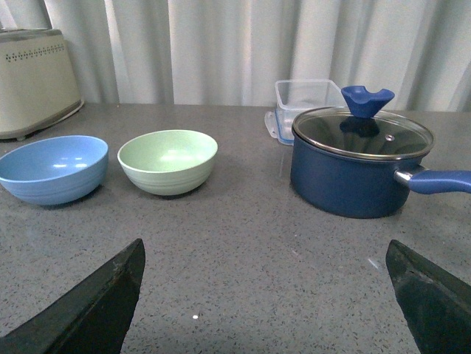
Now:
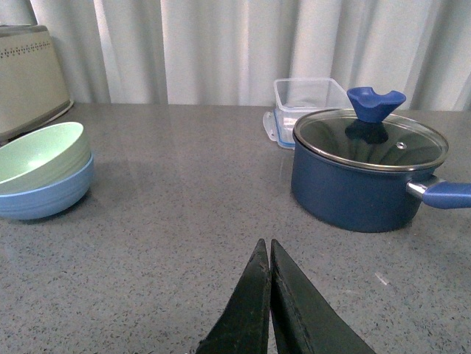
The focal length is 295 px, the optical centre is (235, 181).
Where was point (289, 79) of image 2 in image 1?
[290, 80]
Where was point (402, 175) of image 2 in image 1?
[391, 164]
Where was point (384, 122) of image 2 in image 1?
[375, 118]
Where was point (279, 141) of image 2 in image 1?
[280, 138]
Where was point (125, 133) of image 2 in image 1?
[134, 130]
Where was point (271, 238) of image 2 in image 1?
[271, 222]
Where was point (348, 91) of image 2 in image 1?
[343, 89]
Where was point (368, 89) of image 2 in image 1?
[361, 88]
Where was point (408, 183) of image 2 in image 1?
[396, 171]
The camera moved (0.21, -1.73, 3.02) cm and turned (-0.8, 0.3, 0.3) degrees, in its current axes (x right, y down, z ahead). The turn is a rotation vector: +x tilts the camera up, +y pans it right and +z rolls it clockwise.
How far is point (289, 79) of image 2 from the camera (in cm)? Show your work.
Same point in image 1: (290, 80)
Lens distortion: small
Corrected for the turn = (290, 80) rotated by (0.8, -0.3, -0.3) degrees = (288, 75)
Parallax in y = 75 − 79 = -4 px, too small to triangulate
Estimated depth ≈ 65.4 cm
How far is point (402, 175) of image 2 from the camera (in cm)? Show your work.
Same point in image 1: (391, 164)
Lens distortion: small
Corrected for the turn = (391, 164) rotated by (0.8, -0.3, -0.3) degrees = (389, 159)
Parallax in y = 159 − 175 = -16 px
Pixels from centre = 159 − 181 = -22 px
Depth = (focal length × move down − pixels from centre × move ahead) ÷ parallax = (295 × (-1.73) − (-22) × 3.02) ÷ (-16) = (-510.35 − (-66.44)) ÷ (-16) = -443.91 ÷ (-16) = 27.7 cm
